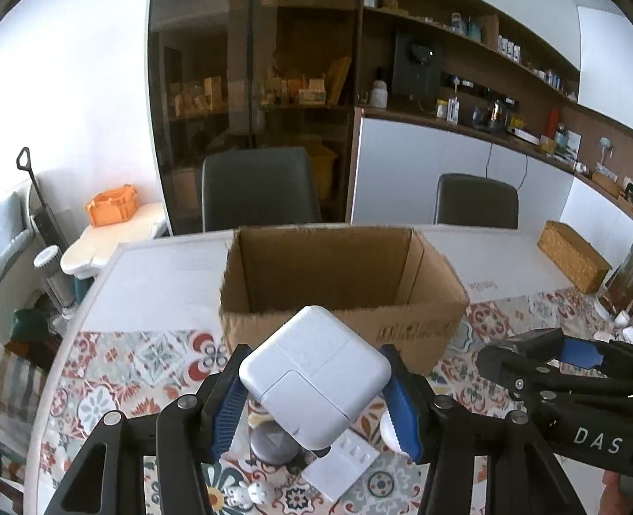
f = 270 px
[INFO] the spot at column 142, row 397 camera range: 27.3 centimetres
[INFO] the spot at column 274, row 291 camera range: 37.3 centimetres
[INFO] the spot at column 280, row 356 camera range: 9.2 centimetres
